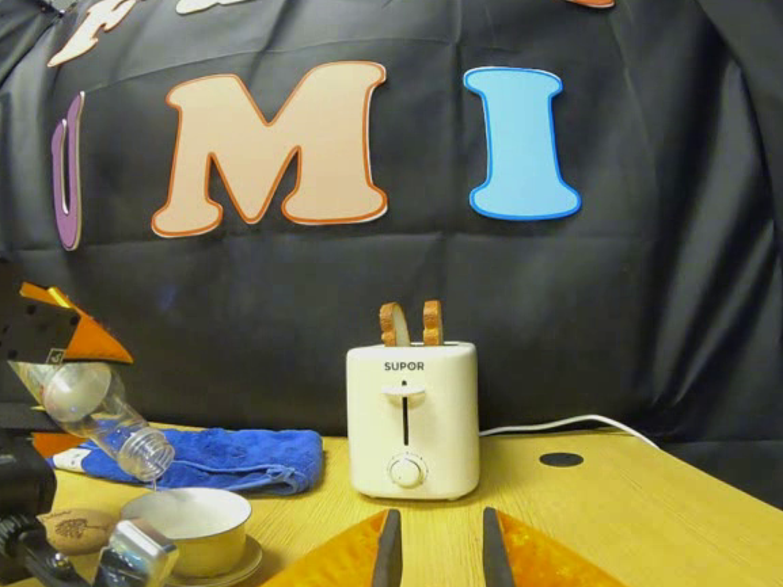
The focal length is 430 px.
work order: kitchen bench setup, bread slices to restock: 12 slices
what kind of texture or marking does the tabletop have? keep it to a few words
a light wood grain
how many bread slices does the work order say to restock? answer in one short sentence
the work order says to restock 12 slices.
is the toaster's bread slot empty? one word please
no
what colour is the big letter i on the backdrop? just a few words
light blue with a darker blue edge
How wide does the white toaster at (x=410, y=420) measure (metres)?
0.125
